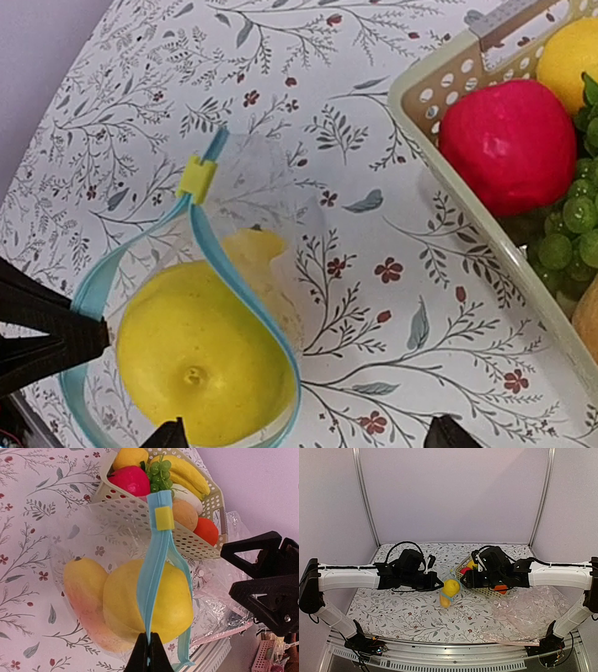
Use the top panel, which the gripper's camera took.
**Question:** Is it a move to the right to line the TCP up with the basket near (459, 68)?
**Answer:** Yes.

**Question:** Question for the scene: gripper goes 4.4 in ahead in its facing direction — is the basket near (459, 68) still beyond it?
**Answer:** Yes.

